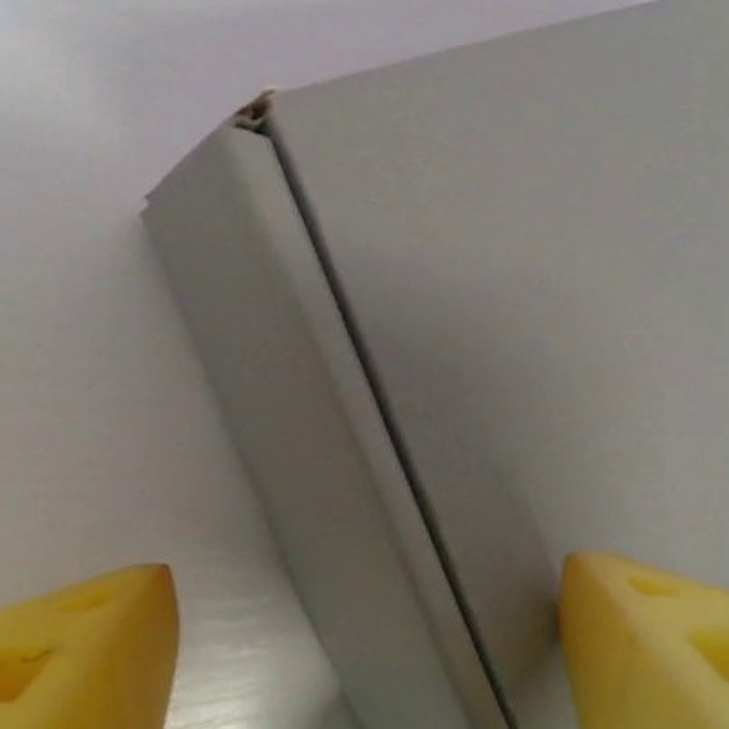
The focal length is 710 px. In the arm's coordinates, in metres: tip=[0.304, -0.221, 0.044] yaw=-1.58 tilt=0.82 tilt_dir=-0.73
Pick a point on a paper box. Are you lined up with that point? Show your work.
Paper box: at (583, 317)
Spot straight below the gripper: (357, 597)
Gap right in the picture ≈ 0.032 m
Gap up in the picture ≈ 0.038 m
Picture right, in the arm's axes = (cos(yaw), sin(yaw)) = (cos(-1.58), sin(-1.58)) = (-0.009, -1.000)
Picture up, in the arm's axes = (-sin(yaw), cos(yaw)) = (1.000, -0.009)
Move = gap right × picture right + gap up × picture up = 0.032 × (-0.009, -1.000) + 0.038 × (1.000, -0.009) = (0.038, -0.032) m
New position = tip + move = (0.304, -0.221) + (0.038, -0.032) = (0.342, -0.253) m
Length of the move = √(0.038² + (-0.032)²) = 0.050 m
Lined up (within 0.02 m)? 0.050 ≥ 0.02, so no
